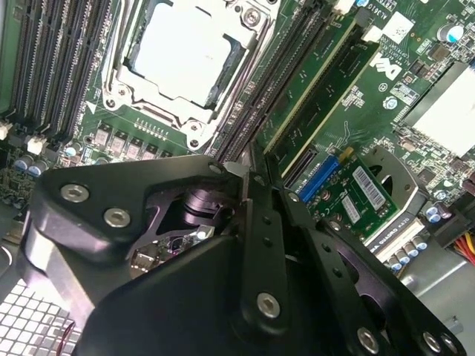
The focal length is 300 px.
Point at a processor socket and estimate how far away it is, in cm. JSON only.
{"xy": [188, 55], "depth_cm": 15.7}
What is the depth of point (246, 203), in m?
0.103
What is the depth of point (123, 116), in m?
0.183
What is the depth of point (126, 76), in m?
0.163
